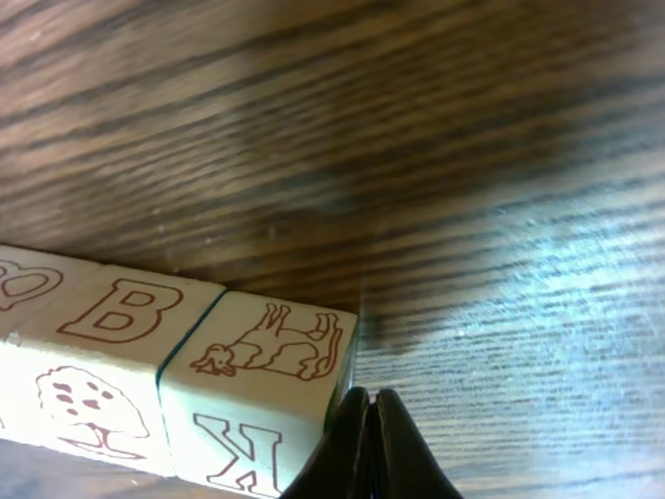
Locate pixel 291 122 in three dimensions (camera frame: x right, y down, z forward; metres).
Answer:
(-0.007, -0.022, 0.080)

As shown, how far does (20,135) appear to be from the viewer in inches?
3.84

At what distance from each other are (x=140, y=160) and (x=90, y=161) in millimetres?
12

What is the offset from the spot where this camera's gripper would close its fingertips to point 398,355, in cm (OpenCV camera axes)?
(0.8, -1.0, 0.8)

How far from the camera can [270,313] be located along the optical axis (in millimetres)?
97

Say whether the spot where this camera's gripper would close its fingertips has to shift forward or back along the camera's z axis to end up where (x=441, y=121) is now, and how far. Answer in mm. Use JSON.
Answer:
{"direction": "back", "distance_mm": 22}

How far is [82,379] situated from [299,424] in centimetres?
4.3

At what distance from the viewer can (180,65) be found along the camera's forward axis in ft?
0.263

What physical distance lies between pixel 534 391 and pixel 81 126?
111 mm

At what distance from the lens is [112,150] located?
9.3 cm

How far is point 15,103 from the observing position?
9.3cm

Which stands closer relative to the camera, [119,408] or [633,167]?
[633,167]

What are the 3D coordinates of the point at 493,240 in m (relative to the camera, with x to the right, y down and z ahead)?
(0.030, -0.002, 0.082)

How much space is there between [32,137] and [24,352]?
0.142 ft

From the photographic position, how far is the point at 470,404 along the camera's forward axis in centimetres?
10.6

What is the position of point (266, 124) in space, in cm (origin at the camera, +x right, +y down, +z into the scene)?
(-1.2, -2.2, 8.1)

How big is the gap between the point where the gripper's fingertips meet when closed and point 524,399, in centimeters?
3.7

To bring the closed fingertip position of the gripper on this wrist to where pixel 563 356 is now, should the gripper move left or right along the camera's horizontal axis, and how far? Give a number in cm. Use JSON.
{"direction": "right", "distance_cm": 4.1}

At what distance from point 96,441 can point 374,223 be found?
7.3 cm

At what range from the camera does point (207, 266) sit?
0.339 feet

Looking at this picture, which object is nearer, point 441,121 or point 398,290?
point 441,121

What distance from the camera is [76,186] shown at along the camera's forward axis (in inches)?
3.97

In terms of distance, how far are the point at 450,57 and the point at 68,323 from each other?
0.086 metres

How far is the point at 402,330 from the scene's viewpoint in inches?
3.90
